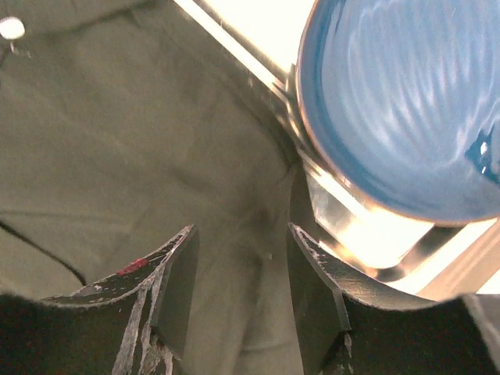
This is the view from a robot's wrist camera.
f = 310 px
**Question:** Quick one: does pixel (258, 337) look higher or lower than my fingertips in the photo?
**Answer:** lower

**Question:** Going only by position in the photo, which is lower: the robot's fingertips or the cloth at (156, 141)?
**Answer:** the robot's fingertips

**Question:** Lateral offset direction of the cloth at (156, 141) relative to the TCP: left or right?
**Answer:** left

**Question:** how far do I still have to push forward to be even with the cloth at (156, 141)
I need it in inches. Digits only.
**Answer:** 2.8

